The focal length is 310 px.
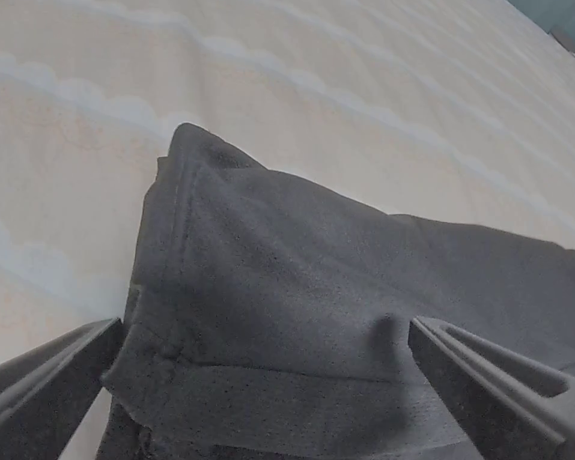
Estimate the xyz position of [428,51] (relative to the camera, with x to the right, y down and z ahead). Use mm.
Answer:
(145, -171, 265)

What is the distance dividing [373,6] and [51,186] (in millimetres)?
326

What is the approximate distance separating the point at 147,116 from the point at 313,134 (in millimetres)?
85

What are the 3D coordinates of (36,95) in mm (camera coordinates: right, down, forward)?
(-116, -57, 107)

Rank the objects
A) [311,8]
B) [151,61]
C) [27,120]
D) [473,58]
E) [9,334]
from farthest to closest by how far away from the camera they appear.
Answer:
[473,58]
[311,8]
[151,61]
[27,120]
[9,334]

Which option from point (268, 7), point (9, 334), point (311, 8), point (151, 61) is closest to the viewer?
point (9, 334)

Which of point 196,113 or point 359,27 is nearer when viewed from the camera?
point 196,113

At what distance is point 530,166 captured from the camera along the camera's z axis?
0.252 meters

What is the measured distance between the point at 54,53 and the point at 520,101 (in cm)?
46.6

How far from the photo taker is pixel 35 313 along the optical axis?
8.4 centimetres

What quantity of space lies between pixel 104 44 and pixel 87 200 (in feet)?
0.313

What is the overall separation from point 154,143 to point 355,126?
11.3 cm

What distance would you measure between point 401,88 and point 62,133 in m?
0.222

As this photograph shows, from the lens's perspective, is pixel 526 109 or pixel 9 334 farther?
pixel 526 109

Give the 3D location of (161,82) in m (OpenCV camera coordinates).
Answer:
(-0.062, -0.072, 0.135)

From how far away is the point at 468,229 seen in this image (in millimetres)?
165

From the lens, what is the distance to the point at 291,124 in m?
0.157

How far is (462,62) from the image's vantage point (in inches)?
11.48

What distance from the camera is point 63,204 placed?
0.326 feet

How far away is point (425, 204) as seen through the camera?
0.171 m

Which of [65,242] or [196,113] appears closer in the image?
[65,242]

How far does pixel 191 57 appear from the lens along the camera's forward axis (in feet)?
0.488

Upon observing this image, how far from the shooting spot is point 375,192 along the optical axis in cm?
16.0
